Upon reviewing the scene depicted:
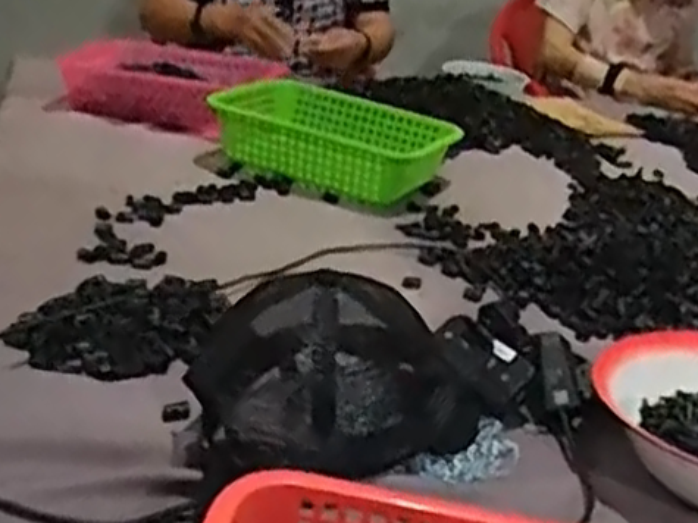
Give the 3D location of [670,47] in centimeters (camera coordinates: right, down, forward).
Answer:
(68.4, -45.5, 209.7)

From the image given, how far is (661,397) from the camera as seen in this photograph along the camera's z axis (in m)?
0.795

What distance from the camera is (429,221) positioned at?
44.81 inches

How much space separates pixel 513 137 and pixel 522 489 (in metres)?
0.897

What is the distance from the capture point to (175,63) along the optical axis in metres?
1.434

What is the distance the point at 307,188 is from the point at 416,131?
184 millimetres

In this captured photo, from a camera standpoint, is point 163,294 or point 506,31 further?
point 506,31

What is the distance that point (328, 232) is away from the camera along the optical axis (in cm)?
107.4

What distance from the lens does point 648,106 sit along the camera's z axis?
182.7 cm

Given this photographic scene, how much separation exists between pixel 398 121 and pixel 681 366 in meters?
0.589

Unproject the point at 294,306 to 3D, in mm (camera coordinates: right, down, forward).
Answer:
(-37, 30, 667)

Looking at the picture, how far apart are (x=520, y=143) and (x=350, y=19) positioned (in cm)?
58.4

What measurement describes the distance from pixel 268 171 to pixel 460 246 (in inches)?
10.37

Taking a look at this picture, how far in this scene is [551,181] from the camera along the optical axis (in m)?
1.330

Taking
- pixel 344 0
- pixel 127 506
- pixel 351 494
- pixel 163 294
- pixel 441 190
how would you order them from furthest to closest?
1. pixel 344 0
2. pixel 441 190
3. pixel 163 294
4. pixel 127 506
5. pixel 351 494

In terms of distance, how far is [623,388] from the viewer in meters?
0.775

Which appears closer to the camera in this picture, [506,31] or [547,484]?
[547,484]

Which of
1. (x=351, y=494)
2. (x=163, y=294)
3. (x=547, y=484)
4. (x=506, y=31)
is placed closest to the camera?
(x=351, y=494)

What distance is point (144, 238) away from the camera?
0.999 metres

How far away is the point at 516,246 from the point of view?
3.582ft

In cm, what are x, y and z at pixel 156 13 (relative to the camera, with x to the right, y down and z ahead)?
(-32.0, -41.2, 164.8)

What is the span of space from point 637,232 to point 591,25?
3.567ft
